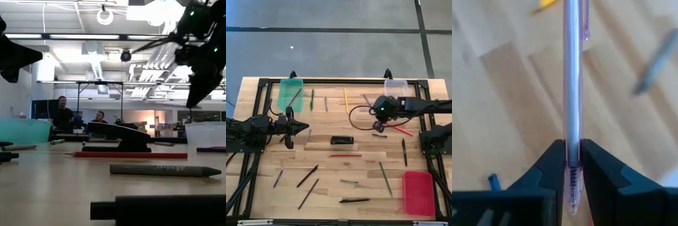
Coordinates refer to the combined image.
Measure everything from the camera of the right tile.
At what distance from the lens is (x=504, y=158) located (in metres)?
0.187

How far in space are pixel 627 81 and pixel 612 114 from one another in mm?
39

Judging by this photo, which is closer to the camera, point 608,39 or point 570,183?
point 570,183

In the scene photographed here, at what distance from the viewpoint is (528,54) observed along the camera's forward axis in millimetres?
203

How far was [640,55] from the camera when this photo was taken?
0.712ft

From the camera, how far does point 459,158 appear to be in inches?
7.17

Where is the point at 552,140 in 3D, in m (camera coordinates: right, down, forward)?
(-0.013, 0.027, 0.194)

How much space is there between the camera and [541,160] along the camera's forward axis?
77 mm

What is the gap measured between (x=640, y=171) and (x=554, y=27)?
0.168 metres

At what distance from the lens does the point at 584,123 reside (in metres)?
0.200

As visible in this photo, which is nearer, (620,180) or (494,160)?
(620,180)

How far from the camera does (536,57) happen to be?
0.204m

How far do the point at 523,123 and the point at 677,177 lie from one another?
15.9 cm

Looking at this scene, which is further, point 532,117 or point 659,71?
point 659,71

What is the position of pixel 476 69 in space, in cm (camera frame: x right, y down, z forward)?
(-8.8, -4.2, 19.5)

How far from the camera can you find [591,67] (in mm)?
209

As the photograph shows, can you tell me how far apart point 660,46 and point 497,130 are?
0.626 ft

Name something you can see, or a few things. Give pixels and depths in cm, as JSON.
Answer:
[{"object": "translucent pinkish pen", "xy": [572, 82], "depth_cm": 10.1}]
